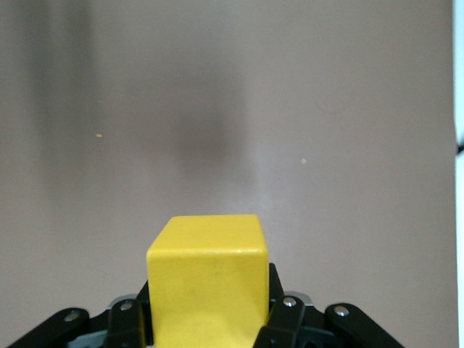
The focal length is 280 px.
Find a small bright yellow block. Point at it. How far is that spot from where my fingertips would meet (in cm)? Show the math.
Where the fingertips would meet: at (215, 277), depth ≈ 16.4 cm
Small bright yellow block: at (206, 261), depth ≈ 10.8 cm
Ahead = object depth - fingertip depth = 10.8 - 16.4 = -5.6 cm
Right of the fingertips ≈ 0.0 cm
Down from the fingertips ≈ -2.6 cm
Total distance = sqrt(ahead^2 + right^2 + down^2) = sqrt((-5.6)^2 + 0.0^2 + (-2.6)^2) = 6.2 cm
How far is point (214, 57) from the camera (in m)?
0.367
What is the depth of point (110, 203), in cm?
37.1
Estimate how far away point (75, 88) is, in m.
0.360
